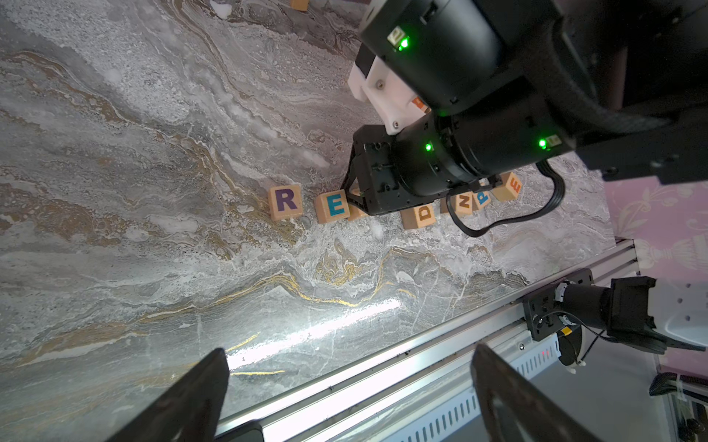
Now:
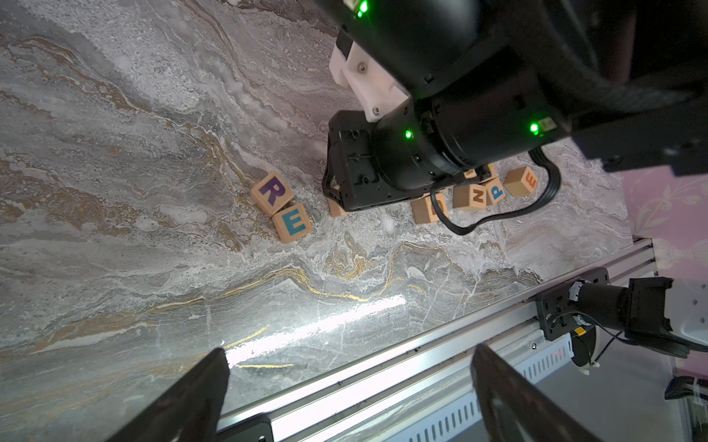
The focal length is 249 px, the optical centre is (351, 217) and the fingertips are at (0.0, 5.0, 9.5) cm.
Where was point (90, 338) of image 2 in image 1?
[79, 350]
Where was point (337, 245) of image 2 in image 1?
[327, 251]
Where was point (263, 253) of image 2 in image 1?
[253, 261]
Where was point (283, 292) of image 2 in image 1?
[274, 299]
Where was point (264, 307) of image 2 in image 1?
[255, 314]
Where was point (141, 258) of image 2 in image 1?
[131, 268]
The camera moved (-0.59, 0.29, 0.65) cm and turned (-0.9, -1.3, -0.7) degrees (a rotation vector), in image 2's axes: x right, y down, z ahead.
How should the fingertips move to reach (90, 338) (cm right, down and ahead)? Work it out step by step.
Same point in image 1: (79, 350)
Lens distortion: small
Without the rotation = (79, 350) rotated by (0.9, 1.3, 0.7) degrees = (92, 339)
Shift in x = 92 − 90 = 2 px, too small to triangulate
Estimated depth ≈ 20.0 cm
Right of the camera ≈ -21.0 cm
Down from the camera ≈ 9.2 cm
Offset = (right, down, depth) − fingertips = (-21.0, 9.2, 20.0) − (0.0, 5.0, 9.5) = (-21.0, 4.2, 10.5) cm
Would the fingertips close on that exact spot? no
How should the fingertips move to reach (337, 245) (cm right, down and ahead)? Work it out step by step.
Same point in image 1: (327, 251)
Lens distortion: small
Without the rotation = (327, 251) rotated by (0.9, 1.3, 0.7) degrees = (332, 247)
Shift in x = 332 − 337 = -5 px, too small to triangulate
Estimated depth ≈ 28.4 cm
Right of the camera ≈ -1.6 cm
Down from the camera ≈ 2.9 cm
Offset = (right, down, depth) − fingertips = (-1.6, 2.9, 28.4) − (0.0, 5.0, 9.5) = (-1.6, -2.1, 18.9) cm
Would the fingertips close on that exact spot? no
